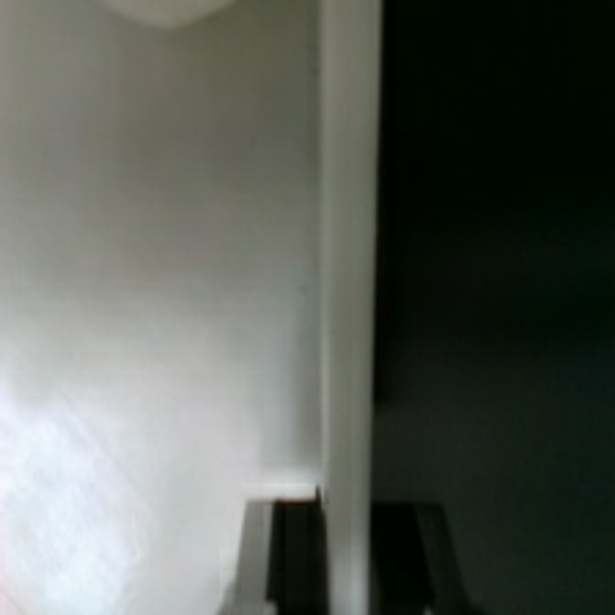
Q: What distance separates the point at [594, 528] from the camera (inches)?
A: Roughly 4.3 in.
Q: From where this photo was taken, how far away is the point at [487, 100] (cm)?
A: 8.5 cm.
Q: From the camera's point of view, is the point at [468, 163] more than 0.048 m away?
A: Yep.
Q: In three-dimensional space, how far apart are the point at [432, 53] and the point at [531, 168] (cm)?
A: Estimated: 2.9 cm.
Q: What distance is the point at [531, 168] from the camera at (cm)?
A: The depth is 8.9 cm.
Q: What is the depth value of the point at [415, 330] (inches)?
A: I'd estimate 3.1 in.
